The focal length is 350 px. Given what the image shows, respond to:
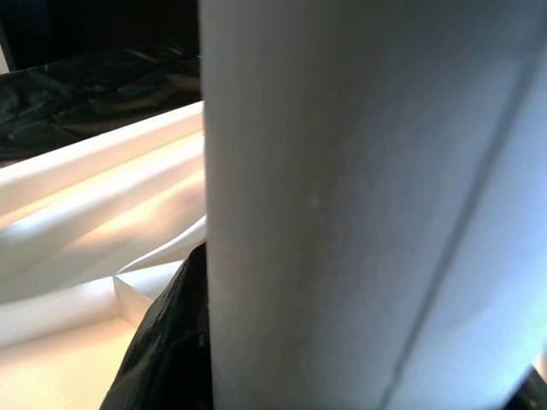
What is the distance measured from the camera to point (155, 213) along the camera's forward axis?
27.1 cm

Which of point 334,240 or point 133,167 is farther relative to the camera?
point 133,167

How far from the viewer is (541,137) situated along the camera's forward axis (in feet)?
0.148

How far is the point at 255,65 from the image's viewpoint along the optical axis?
0.163 ft

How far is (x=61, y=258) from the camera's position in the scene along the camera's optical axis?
22.4cm

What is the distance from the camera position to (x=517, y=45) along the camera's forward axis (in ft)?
0.135

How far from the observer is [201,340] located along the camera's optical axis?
63mm

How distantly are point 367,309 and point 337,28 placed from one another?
0.042m

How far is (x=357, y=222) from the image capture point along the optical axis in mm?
50

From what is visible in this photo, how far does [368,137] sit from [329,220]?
13 mm

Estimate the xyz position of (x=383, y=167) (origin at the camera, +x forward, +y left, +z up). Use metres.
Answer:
(0.047, -0.015, 0.004)

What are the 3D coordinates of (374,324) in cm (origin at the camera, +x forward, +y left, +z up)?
(5.6, -1.6, -2.0)

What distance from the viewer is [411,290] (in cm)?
5.3

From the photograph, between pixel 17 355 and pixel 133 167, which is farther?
pixel 133 167

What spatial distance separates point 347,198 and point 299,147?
0.033 ft

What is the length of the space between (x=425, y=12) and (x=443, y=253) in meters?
0.033

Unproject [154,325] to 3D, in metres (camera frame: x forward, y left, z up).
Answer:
(0.064, 0.022, -0.024)

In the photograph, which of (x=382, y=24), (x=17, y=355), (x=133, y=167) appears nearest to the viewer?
(x=382, y=24)

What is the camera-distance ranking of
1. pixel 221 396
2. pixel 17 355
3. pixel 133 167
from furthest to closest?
pixel 133 167 > pixel 17 355 > pixel 221 396

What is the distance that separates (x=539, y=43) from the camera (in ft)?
0.135

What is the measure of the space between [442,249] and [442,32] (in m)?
0.030

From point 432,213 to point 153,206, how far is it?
256 millimetres
